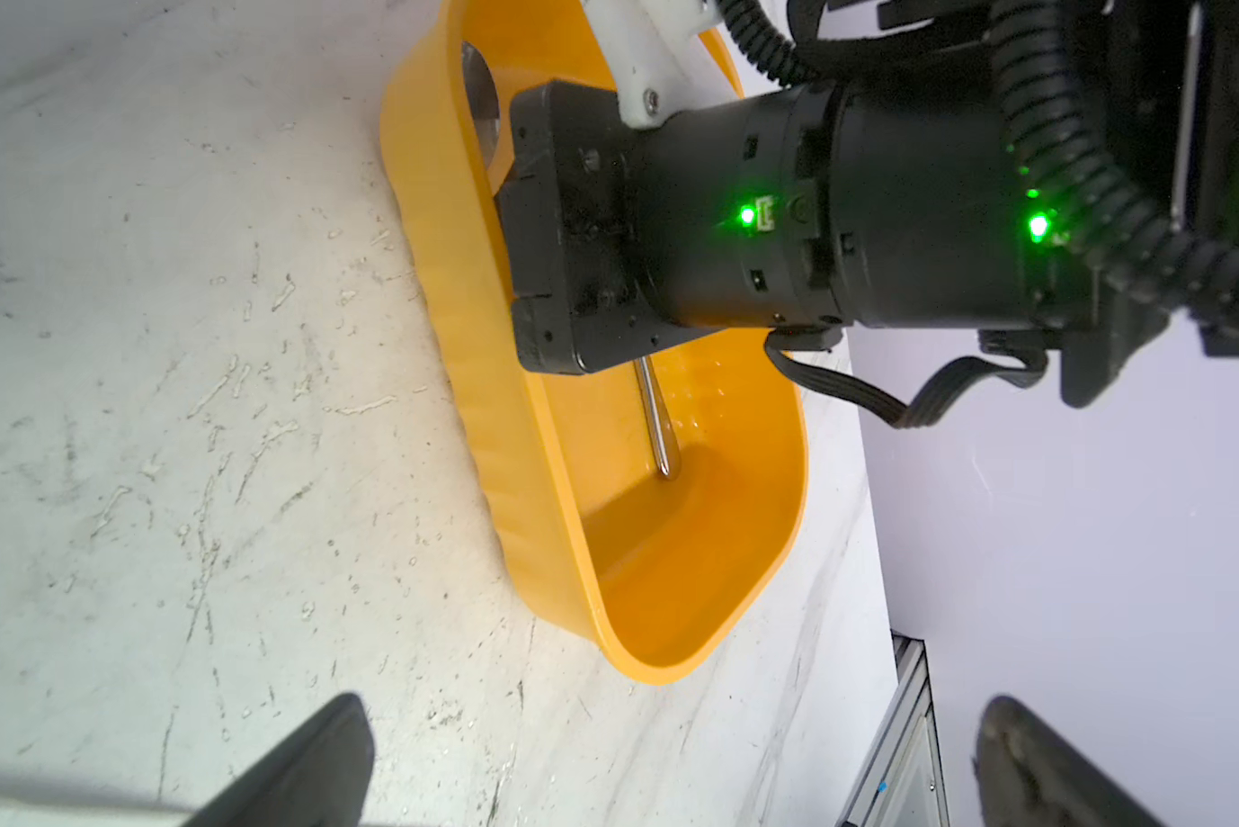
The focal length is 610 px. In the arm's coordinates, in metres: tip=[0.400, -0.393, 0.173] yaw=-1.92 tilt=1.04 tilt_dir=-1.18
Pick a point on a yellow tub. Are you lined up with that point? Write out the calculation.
Yellow tub: pixel (639, 561)
Where the gripper would land, going straight down: (291, 616)
Gap right in the picture ≈ 0.145 m
Gap up in the picture ≈ 0.004 m
Picture right, in the arm's axes = (cos(yaw), sin(yaw)) = (cos(-1.92), sin(-1.92)) = (-0.342, -0.940)
Picture up, in the arm's axes = (-sin(yaw), cos(yaw)) = (0.940, -0.342)
Move = gap right * picture right + gap up * picture up = 0.145 * (-0.342, -0.940) + 0.004 * (0.940, -0.342) = (-0.046, -0.138) m
New position = tip + move = (0.400, -0.393) + (-0.046, -0.138) = (0.354, -0.531) m
Distance to move = sqrt((-0.046)^2 + (-0.138)^2) = 0.145 m
Lined up (within 0.02 m)? 0.145 >= 0.02, so no
